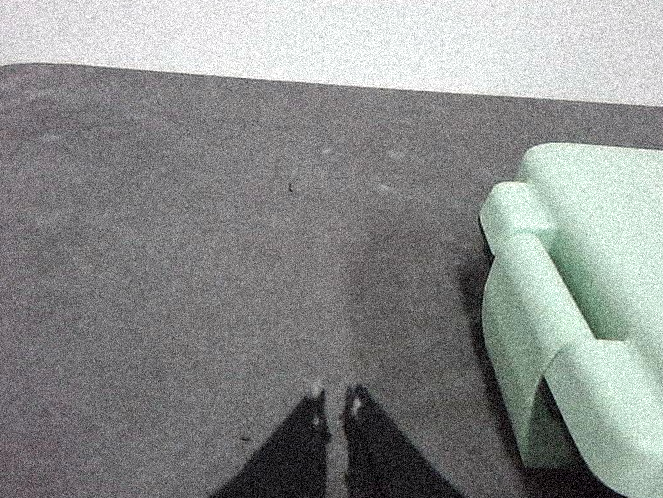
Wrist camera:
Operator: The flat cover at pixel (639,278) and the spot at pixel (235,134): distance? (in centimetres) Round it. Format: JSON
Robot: {"estimate_cm": 40}
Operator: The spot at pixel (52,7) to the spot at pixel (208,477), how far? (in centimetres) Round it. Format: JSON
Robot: {"estimate_cm": 59}
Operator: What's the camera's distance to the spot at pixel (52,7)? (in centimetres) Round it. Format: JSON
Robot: {"estimate_cm": 64}
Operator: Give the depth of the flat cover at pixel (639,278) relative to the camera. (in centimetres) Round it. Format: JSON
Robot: {"estimate_cm": 22}
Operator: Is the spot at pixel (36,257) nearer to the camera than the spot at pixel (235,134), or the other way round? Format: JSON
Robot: {"estimate": "spot at pixel (36,257)"}
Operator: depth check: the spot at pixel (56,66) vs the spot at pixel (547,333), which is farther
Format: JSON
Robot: {"estimate": "spot at pixel (56,66)"}
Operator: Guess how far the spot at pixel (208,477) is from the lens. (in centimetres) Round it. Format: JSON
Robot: {"estimate_cm": 24}
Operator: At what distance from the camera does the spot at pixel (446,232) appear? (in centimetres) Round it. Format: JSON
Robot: {"estimate_cm": 41}
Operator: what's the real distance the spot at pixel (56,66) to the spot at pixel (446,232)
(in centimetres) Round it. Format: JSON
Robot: {"estimate_cm": 51}
